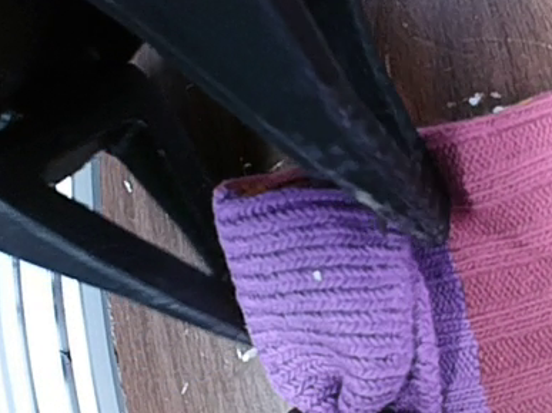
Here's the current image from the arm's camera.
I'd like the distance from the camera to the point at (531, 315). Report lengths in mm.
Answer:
83 mm.
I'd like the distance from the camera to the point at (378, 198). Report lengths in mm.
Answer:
72 mm.
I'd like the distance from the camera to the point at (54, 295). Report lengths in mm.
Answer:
165 mm.
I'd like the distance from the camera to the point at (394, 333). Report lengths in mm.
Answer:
77 mm.
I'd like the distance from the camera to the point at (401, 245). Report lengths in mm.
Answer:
81 mm.
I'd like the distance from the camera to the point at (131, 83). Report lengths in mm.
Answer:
119 mm.
